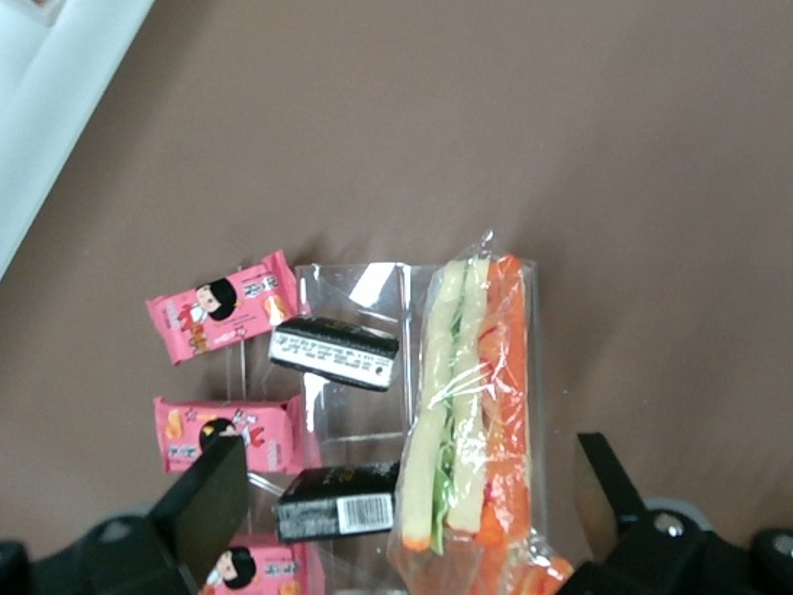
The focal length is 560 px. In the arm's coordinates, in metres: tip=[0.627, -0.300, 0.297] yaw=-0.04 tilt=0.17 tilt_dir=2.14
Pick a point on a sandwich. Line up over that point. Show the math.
Sandwich: at (474, 399)
Going straight down, the gripper lands at: (454, 365)
Error right in the picture ≈ 0.011 m
Error up in the picture ≈ -0.013 m
Picture right, in the arm's axes = (cos(yaw), sin(yaw)) = (cos(-0.04), sin(-0.04)) = (0.999, -0.040)
Picture up, in the arm's axes = (-sin(yaw), cos(yaw)) = (0.040, 0.999)
Move = error right × picture right + error up × picture up = 0.011 × (0.999, -0.040) + (-0.013) × (0.040, 0.999) = (0.010, -0.013) m
Goal = tip + move = (0.627, -0.300) + (0.010, -0.013) = (0.637, -0.313) m
Length of the move = √(0.010² + (-0.013)²) = 0.016 m
Lined up already (within 0.02 m)? 0.016 < 0.02, so yes
